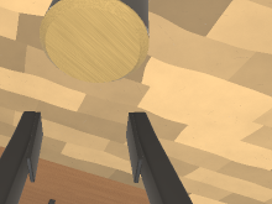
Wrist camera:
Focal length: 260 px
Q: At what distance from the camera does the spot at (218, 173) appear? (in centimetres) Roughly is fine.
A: about 49 cm
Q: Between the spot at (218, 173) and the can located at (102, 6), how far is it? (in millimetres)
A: about 441 mm
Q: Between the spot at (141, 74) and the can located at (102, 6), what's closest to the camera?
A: the can located at (102, 6)
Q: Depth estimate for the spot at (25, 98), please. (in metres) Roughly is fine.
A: about 0.36 m
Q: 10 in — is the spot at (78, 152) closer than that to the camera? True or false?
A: false
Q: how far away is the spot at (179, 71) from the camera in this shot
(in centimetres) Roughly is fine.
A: about 31 cm
